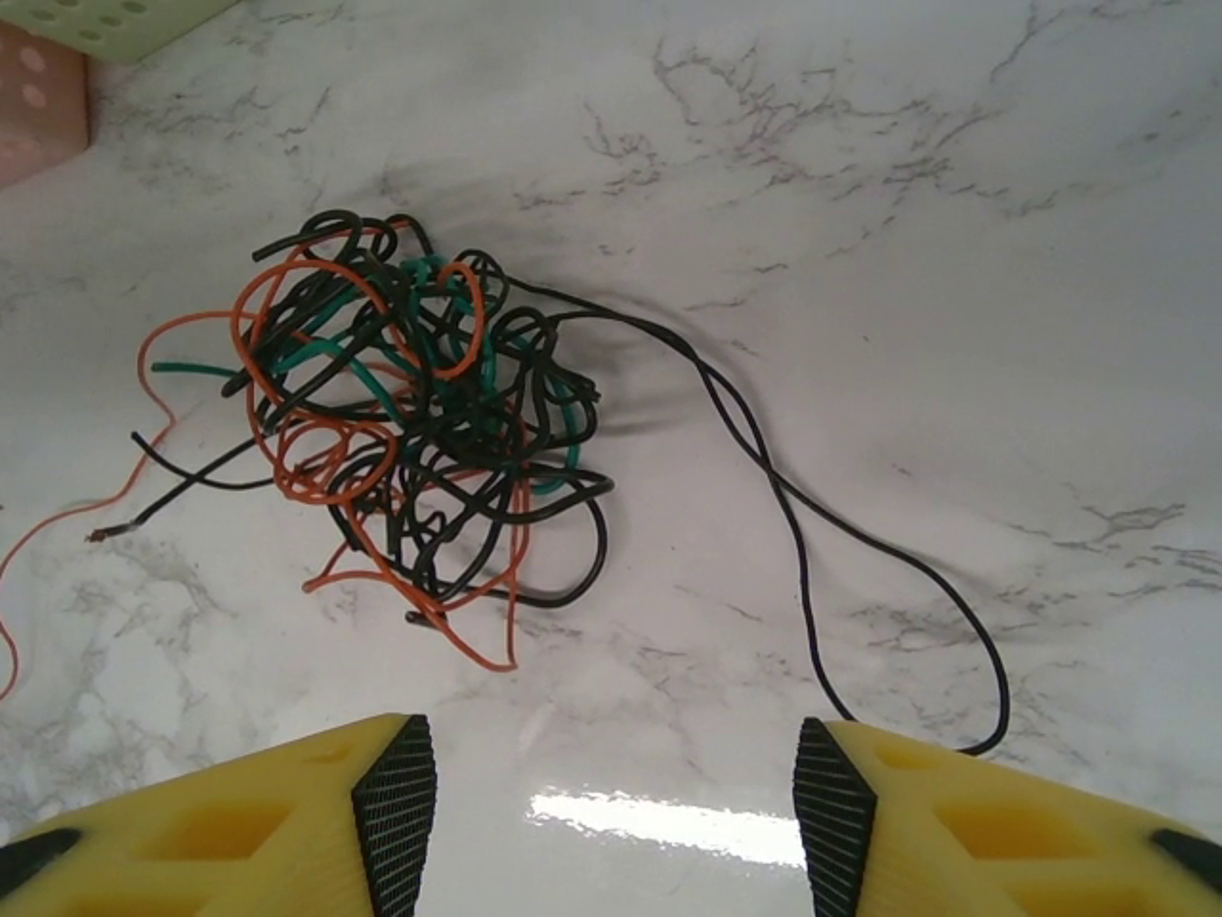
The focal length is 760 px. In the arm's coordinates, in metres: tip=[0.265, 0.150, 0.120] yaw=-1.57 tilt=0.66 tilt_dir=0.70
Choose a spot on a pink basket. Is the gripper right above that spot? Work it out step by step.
Pink basket: at (44, 115)
Spot straight below the gripper: (809, 618)
Offset right in the image ~ -0.303 m
Offset up in the image ~ 0.186 m
Image right, in the arm's axes = (cos(yaw), sin(yaw)) = (cos(-1.57), sin(-1.57)) = (0.001, -1.000)
Image up, in the arm's axes = (-sin(yaw), cos(yaw)) = (1.000, 0.001)
Move = offset right * image right + offset up * image up = -0.303 * (0.001, -1.000) + 0.186 * (1.000, 0.001) = (0.186, 0.303) m
New position = tip + move = (0.265, 0.150) + (0.186, 0.303) = (0.451, 0.453) m
Distance to move = sqrt(0.186**2 + 0.303**2) = 0.356 m
Lined up (within 0.02 m)? 0.356 >= 0.02, so no
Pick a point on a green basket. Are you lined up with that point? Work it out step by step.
Green basket: at (121, 33)
Spot straight below the gripper: (809, 618)
Offset right in the image ~ -0.258 m
Offset up in the image ~ 0.210 m
Image right, in the arm's axes = (cos(yaw), sin(yaw)) = (cos(-1.57), sin(-1.57)) = (0.001, -1.000)
Image up, in the arm's axes = (-sin(yaw), cos(yaw)) = (1.000, 0.001)
Move = offset right * image right + offset up * image up = -0.258 * (0.001, -1.000) + 0.210 * (1.000, 0.001) = (0.210, 0.258) m
New position = tip + move = (0.265, 0.150) + (0.210, 0.258) = (0.475, 0.408) m
Distance to move = sqrt(0.210**2 + 0.258**2) = 0.333 m
Lined up (within 0.02 m)? 0.333 >= 0.02, so no
